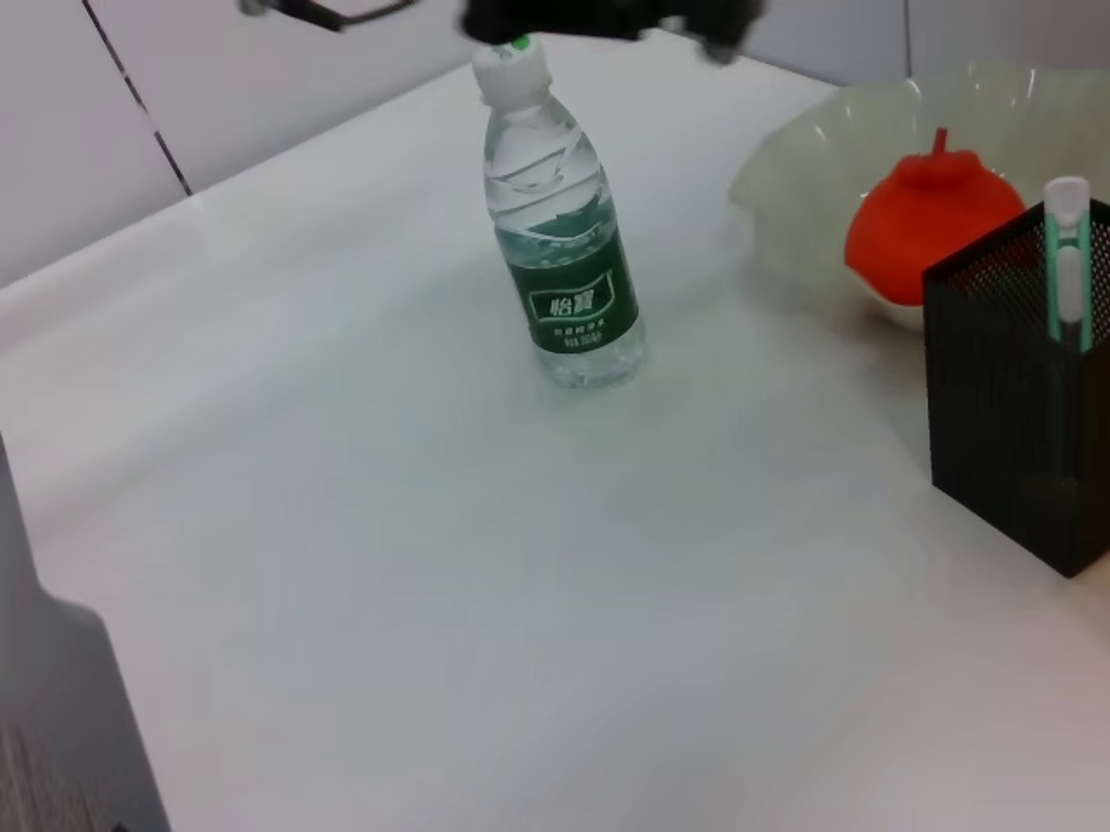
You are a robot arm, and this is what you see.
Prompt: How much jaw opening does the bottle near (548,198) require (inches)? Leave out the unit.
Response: 2.3

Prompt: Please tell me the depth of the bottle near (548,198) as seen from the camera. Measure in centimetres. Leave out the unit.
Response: 48.7

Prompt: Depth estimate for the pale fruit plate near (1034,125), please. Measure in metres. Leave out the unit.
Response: 0.575

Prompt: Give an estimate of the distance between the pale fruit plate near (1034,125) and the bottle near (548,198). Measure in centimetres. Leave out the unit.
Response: 28.2

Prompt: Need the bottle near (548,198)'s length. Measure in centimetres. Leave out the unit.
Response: 17.7

